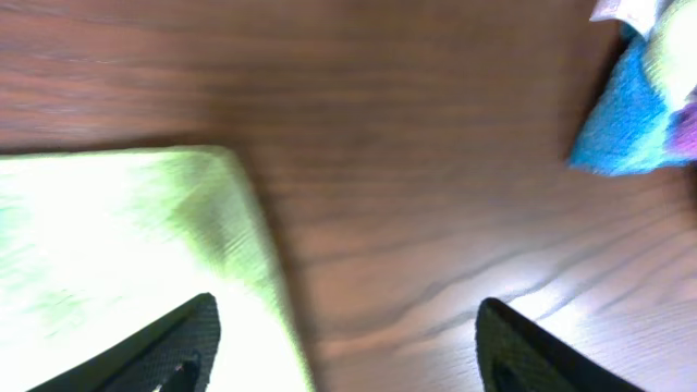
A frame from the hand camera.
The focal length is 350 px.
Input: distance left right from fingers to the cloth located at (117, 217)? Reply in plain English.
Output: Maybe 7.7cm left.
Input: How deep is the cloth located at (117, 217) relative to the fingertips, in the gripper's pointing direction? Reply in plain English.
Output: 3.2cm ahead.
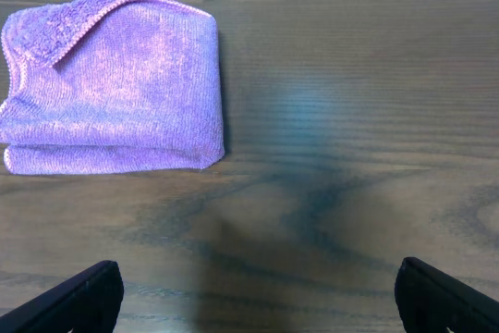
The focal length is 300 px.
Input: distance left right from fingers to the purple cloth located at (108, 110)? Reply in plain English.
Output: Maybe 9.5cm left.
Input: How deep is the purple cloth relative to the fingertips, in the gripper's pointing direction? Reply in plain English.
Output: 12.2cm ahead.
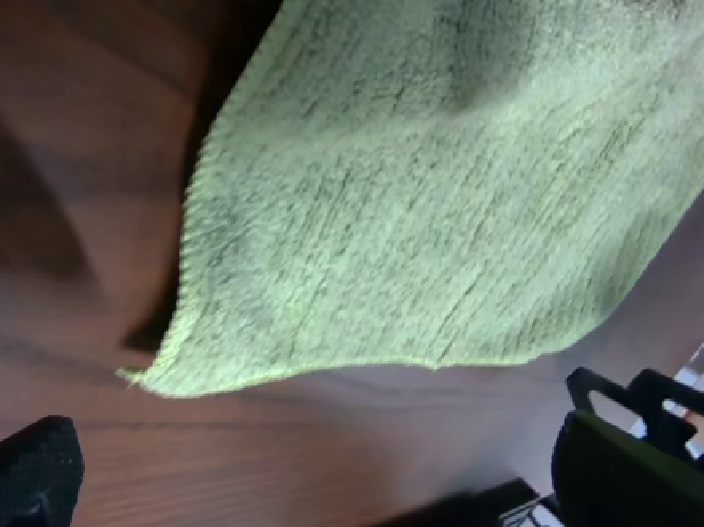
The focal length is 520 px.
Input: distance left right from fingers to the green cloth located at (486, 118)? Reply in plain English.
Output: Maybe 5.4cm right.
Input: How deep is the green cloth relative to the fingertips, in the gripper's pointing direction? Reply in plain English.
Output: 8.6cm ahead.
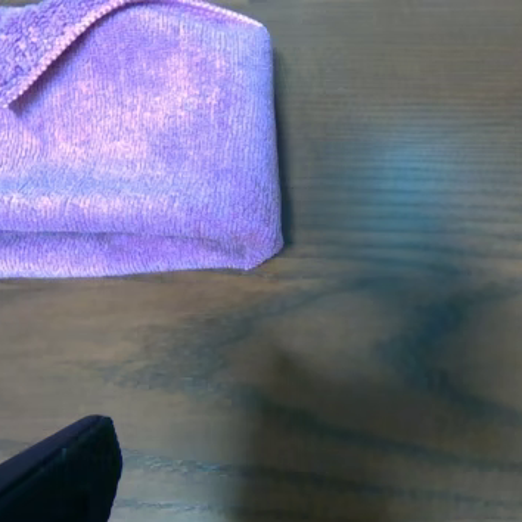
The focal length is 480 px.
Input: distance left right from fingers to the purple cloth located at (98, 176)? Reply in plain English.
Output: Maybe 9.5cm left.
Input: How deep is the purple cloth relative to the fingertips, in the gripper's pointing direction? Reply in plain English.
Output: 12.2cm ahead.
